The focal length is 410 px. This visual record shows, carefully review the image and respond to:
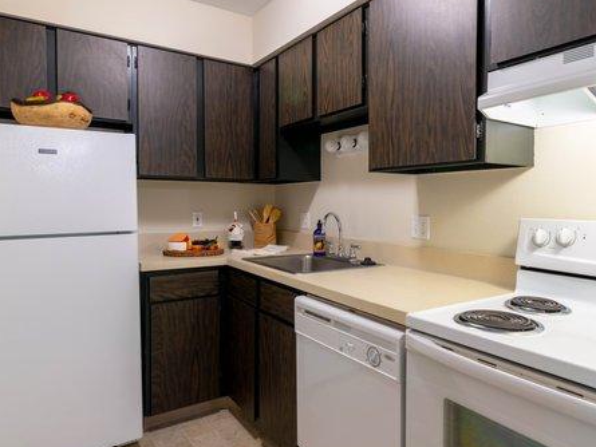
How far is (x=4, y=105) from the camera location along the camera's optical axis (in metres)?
2.16

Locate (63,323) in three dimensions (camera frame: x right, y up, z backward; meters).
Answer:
(-1.04, -0.44, -1.95)

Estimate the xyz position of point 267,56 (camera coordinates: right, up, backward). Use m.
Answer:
(-0.19, 1.07, -2.62)

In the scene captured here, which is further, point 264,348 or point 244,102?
point 244,102

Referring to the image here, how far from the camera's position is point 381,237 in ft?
6.93

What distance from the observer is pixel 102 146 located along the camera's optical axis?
6.51ft

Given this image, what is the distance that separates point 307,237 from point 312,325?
1.20m

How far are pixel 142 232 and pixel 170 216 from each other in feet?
0.66

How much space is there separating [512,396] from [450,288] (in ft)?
2.10

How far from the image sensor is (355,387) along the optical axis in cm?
136

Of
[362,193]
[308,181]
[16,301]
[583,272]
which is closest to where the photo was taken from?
[583,272]

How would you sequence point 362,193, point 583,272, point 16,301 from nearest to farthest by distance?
point 583,272, point 16,301, point 362,193

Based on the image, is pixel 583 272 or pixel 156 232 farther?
pixel 156 232

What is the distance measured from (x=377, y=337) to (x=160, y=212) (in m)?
1.98

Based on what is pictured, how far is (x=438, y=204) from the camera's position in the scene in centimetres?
179

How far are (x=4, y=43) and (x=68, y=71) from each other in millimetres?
279

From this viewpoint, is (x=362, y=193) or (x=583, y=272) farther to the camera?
(x=362, y=193)

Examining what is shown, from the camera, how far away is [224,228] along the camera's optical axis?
3027mm

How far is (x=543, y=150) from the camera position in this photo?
138 cm

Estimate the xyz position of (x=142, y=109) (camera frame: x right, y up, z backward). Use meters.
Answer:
(-0.88, 0.66, -2.43)

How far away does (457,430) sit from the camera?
3.41ft

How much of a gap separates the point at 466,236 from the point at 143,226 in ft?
6.63

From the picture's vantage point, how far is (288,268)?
2.18 meters
